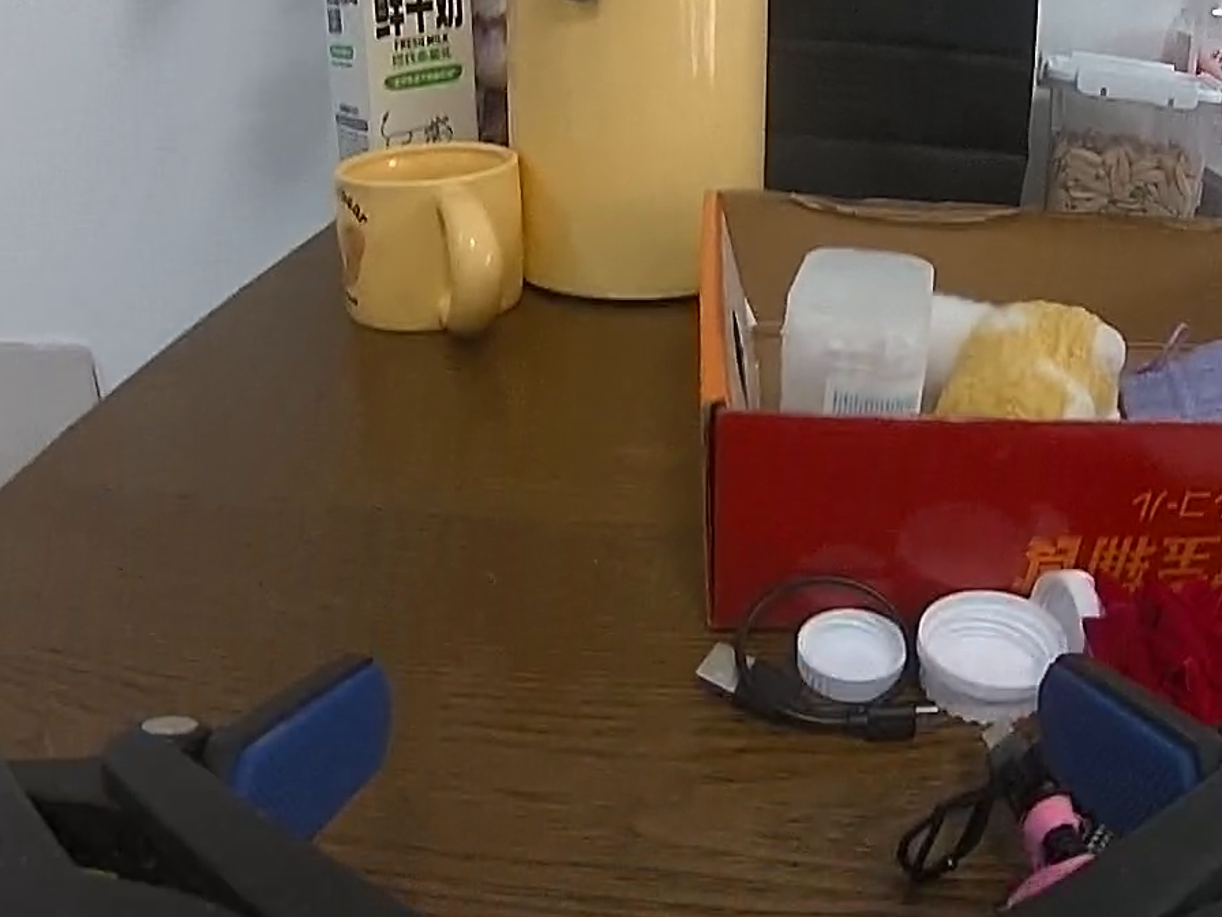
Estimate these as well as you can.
Query: If one person said the mug is left of the white round lid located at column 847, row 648 and another said the white round lid is left of the mug, which claim would be wrong, the first claim or the second claim?
Result: the second claim
Query: To grab the white round lid, should the gripper move toward the right or left side of the image?
Result: right
Query: If someone accidentally deleted half the image and the yellow plush toy survived, which half went, right or left?
Result: left
Query: Does nudging the mug toward the left edge of the picture mean closing in on the yellow plush toy sideways?
Result: no
Query: Would a gripper nudging the box located at column 924, row 508 straight to the image's closest side edge push it right or left?
Result: right
Query: To make the white round lid as far from the camera as the mug, which way would the white round lid need to move, away from the camera or toward the camera?
Result: away from the camera
